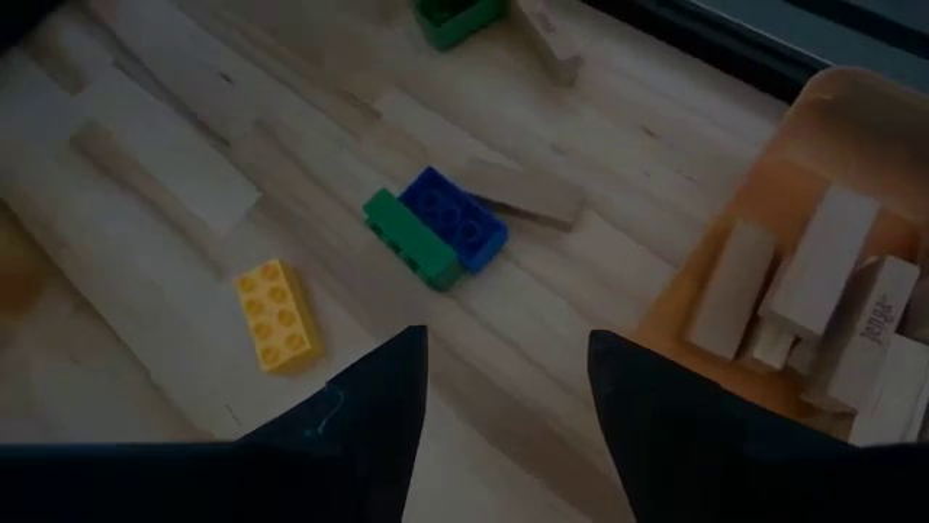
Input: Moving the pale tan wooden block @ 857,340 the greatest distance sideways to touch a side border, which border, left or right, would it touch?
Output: left
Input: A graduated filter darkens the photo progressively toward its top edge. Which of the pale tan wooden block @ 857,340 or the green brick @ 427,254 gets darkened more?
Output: the green brick
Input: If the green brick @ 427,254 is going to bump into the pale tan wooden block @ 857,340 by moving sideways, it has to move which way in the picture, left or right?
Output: right
